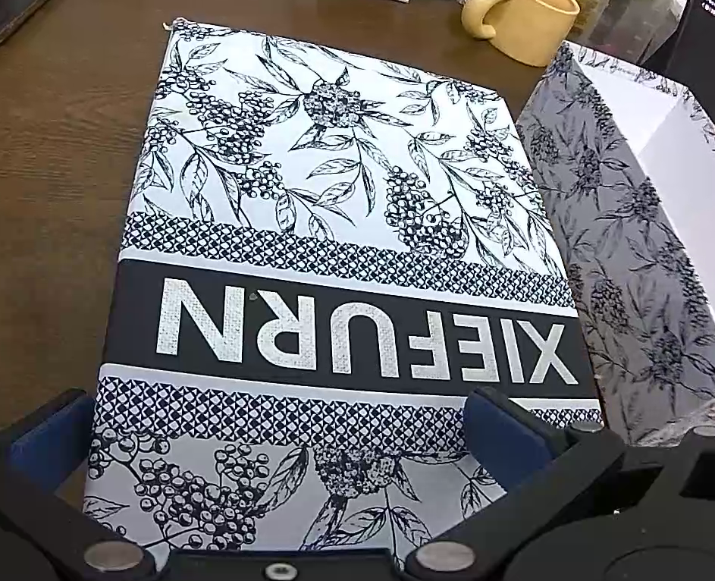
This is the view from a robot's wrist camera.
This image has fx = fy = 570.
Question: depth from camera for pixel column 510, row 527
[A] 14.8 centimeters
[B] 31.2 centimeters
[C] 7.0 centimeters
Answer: [C]

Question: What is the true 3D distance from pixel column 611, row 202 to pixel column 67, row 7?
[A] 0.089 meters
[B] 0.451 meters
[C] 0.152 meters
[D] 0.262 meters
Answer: [B]

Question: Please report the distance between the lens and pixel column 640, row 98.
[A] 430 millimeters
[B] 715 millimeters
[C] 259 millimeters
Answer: [A]

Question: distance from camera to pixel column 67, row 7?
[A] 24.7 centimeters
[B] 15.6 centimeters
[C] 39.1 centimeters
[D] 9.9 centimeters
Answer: [C]

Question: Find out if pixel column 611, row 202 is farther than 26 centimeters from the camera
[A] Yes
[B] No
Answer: [A]

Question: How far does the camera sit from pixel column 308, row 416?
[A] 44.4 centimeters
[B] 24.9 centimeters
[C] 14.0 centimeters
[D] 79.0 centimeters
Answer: [C]

